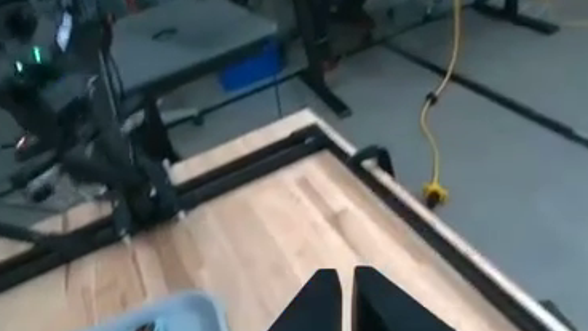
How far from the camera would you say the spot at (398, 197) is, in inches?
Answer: It's about 32.9 in away.
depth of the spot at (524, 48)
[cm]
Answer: The spot at (524, 48) sits about 311.9 cm away.
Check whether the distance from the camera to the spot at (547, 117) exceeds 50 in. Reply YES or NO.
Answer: YES.
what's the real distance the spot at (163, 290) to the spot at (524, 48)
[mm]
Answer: About 2943 mm.
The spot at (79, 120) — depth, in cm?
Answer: 68.9 cm from the camera.
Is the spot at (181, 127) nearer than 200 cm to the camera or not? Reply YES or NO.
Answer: NO.
